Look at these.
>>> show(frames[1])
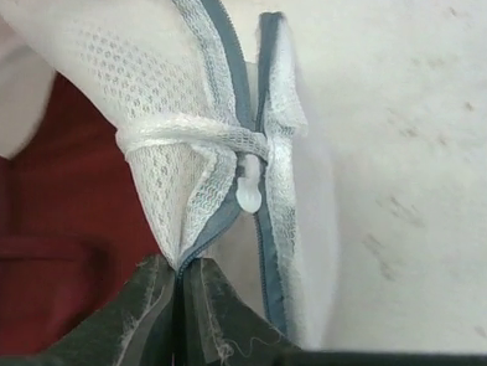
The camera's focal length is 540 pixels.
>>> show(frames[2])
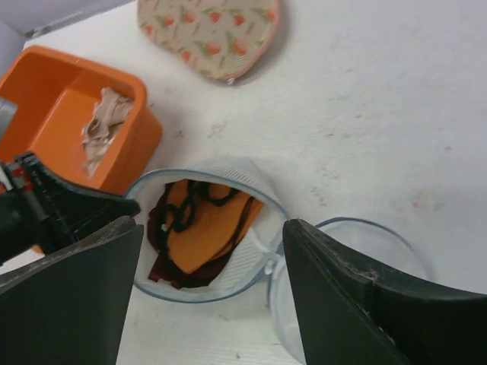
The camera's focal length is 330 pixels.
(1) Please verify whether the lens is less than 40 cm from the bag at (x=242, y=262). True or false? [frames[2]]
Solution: true
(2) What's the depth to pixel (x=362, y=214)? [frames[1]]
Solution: 33.7 cm or so.
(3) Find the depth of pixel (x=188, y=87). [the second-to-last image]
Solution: I'd estimate 15.3 cm.
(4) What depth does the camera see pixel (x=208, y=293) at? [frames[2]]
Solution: I'd estimate 34.2 cm.
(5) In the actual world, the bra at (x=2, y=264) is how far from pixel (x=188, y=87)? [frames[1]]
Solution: Straight line: 11.2 cm.
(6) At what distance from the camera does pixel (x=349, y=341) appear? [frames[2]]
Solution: Somewhere near 7.9 cm.
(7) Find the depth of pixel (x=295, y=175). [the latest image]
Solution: 44.3 cm, roughly.
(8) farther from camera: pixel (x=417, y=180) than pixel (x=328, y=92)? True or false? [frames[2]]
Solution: false
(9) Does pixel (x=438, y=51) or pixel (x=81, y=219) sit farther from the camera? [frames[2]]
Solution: Pixel (x=438, y=51), by depth.
